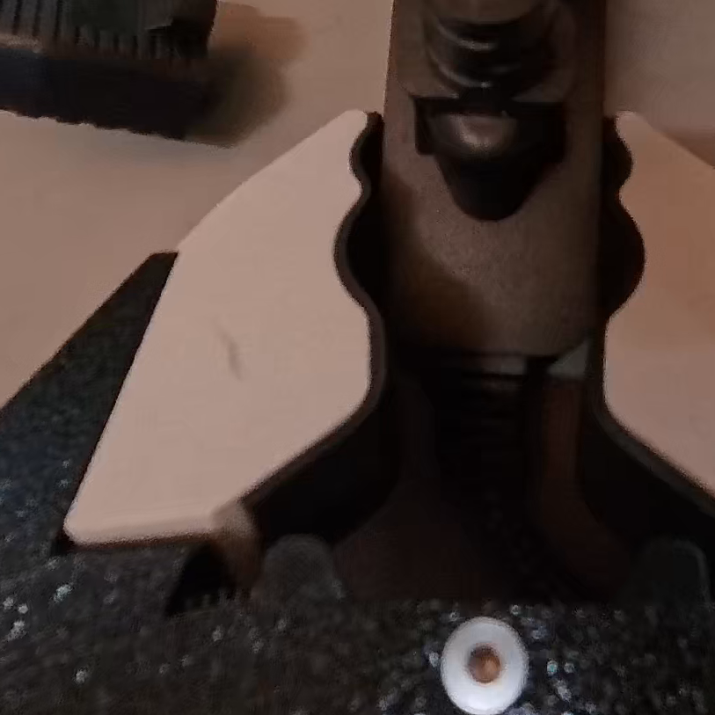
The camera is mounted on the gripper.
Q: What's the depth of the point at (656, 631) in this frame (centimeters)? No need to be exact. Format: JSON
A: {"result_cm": 5}
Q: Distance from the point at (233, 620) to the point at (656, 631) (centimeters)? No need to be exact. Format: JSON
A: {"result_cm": 3}
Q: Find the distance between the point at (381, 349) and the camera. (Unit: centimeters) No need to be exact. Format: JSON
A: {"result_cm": 8}
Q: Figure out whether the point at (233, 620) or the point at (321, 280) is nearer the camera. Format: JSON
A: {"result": "point at (233, 620)"}
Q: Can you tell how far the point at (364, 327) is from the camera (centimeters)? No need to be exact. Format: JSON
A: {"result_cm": 8}
